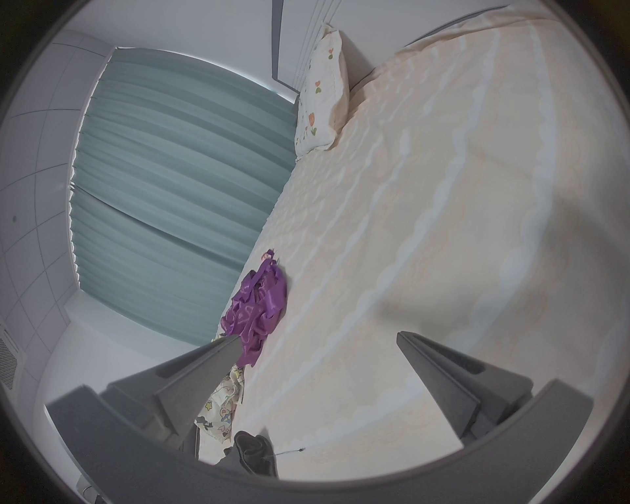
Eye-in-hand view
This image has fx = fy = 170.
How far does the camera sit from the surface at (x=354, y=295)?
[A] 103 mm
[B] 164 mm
[B] 164 mm
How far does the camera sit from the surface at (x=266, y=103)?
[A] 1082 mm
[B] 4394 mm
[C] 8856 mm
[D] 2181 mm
[A] 1082 mm
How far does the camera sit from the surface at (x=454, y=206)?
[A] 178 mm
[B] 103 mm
[B] 103 mm
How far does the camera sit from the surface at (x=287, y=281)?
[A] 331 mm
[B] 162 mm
[A] 331 mm
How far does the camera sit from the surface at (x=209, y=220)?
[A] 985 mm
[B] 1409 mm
[B] 1409 mm
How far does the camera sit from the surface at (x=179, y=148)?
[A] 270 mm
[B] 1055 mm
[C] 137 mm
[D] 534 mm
[B] 1055 mm
